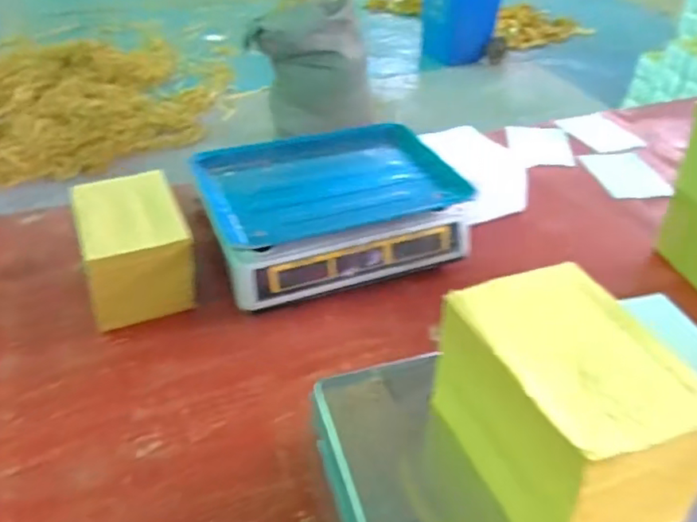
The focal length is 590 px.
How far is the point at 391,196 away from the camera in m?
0.784

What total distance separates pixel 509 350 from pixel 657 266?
509 mm

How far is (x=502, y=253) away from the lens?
827 mm

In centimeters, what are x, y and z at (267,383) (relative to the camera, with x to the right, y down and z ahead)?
(-8.9, 13.4, 65.3)

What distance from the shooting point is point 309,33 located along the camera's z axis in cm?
241.4

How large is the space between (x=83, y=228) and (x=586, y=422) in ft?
1.871

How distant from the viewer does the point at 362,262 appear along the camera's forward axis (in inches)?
29.05

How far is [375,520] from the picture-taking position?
0.422 metres

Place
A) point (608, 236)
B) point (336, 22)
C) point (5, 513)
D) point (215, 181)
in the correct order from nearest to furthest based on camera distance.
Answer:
point (5, 513)
point (215, 181)
point (608, 236)
point (336, 22)

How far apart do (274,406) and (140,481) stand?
0.146 m

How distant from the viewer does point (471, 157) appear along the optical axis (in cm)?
89.8

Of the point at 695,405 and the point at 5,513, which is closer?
the point at 695,405

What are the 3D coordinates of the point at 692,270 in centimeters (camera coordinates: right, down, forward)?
(43.6, 1.3, 75.3)

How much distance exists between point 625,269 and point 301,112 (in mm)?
2003

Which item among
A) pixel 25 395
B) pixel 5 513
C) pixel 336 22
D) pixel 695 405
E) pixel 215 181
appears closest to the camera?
pixel 695 405

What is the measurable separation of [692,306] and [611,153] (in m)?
0.398

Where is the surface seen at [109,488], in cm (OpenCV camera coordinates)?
(-22.0, 21.0, 54.8)

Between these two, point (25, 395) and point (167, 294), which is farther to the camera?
point (167, 294)

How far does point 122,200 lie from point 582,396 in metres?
0.566

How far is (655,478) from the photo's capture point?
36.8 cm

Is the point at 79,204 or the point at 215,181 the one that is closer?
the point at 79,204

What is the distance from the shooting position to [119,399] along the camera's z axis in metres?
0.627

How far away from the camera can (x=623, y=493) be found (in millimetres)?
358
